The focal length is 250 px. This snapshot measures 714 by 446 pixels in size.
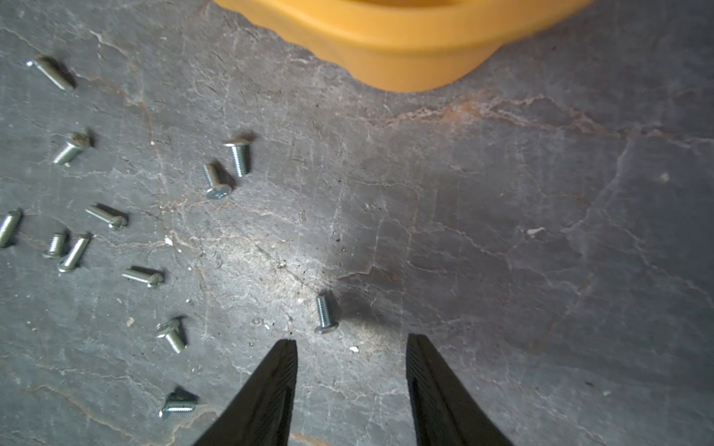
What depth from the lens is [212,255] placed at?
13.1cm

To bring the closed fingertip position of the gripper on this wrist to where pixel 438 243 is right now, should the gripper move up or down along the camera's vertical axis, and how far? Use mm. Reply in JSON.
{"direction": "up", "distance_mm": 39}

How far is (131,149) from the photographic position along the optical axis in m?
0.132

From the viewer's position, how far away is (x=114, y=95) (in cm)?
13.0

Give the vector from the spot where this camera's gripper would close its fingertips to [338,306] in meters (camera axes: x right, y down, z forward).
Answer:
(-0.007, -0.009, 0.028)

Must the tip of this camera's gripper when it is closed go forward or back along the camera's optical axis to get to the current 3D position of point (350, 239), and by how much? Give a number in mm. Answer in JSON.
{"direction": "forward", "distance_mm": 23}

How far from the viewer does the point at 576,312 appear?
0.106 meters

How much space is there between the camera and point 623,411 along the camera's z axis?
4.23 inches

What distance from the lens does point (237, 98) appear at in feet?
0.391

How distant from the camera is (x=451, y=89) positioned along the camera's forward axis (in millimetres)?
104

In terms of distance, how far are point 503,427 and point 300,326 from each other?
0.105 m

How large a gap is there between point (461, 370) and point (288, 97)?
143mm

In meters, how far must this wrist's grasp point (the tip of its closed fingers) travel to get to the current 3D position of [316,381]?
0.049

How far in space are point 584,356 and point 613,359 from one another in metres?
0.011

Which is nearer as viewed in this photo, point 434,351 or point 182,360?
point 434,351

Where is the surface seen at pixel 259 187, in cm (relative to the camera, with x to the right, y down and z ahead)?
(-4.5, -1.3, 12.2)

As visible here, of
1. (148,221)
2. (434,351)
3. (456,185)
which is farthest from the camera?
(148,221)

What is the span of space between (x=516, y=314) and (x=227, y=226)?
0.465 ft

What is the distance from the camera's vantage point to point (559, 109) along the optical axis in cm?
9.8

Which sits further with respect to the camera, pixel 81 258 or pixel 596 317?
pixel 81 258

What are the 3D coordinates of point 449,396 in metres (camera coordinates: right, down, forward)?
(0.027, 0.046, 0.069)

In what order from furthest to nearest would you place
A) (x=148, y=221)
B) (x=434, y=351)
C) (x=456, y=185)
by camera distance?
(x=148, y=221) > (x=456, y=185) > (x=434, y=351)

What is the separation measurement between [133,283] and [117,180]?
2.13 inches

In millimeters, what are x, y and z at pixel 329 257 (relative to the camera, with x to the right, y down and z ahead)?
(-11, 18, 121)

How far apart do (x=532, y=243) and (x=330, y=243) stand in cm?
8.8

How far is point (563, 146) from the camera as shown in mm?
100

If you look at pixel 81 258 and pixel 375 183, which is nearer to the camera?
pixel 375 183
